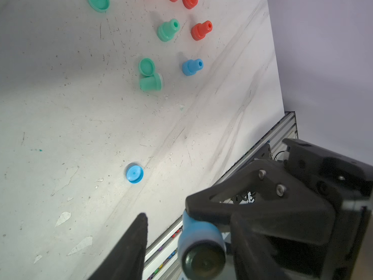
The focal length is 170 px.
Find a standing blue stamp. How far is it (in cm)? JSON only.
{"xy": [192, 67], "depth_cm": 30.8}
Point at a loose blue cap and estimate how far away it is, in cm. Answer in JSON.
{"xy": [134, 173], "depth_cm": 27.1}
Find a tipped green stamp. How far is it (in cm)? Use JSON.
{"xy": [151, 83], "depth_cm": 26.5}
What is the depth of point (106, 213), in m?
0.250
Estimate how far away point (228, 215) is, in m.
0.101
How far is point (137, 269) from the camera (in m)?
0.078
